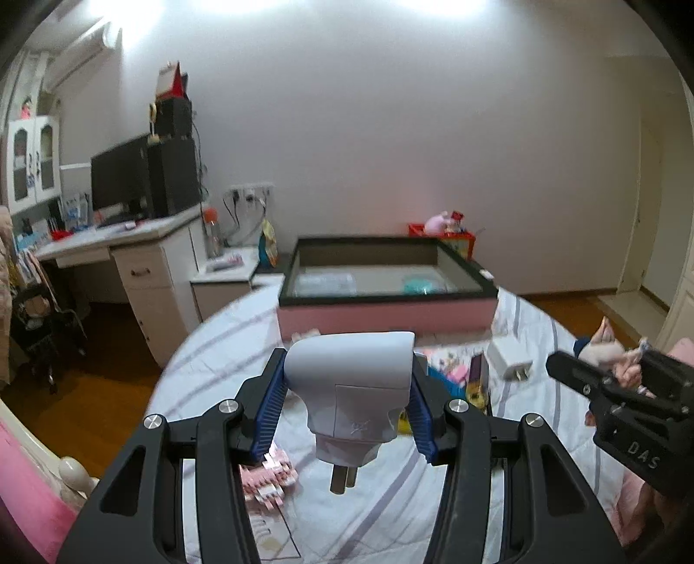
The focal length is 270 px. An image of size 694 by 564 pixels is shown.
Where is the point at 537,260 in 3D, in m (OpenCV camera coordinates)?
(1.453, -0.179, 1.577)

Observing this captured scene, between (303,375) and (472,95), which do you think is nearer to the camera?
(303,375)

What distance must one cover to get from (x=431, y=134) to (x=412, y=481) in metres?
1.485

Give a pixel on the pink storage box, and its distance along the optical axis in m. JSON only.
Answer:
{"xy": [386, 315], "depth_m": 0.302}

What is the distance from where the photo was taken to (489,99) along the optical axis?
3.602ft

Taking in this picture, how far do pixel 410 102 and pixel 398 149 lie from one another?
11.09 inches

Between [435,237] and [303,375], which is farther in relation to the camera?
[435,237]

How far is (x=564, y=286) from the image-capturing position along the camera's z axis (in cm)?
169.4

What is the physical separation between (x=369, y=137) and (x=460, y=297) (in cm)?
119.2

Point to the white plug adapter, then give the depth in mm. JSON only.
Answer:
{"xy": [354, 391], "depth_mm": 86}

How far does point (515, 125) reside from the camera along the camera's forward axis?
3.810 feet

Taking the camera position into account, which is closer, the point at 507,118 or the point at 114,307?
the point at 507,118

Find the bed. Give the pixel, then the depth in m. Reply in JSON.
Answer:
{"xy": [243, 343], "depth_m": 0.301}

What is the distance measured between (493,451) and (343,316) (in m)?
0.244

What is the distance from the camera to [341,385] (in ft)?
0.287

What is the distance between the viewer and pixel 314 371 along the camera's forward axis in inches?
3.63

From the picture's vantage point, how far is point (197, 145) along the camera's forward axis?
114.4 centimetres

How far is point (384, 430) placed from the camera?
0.086m

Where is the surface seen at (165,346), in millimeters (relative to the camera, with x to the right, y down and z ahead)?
(-849, 296, 1066)

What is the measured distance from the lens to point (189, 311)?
107.0 centimetres
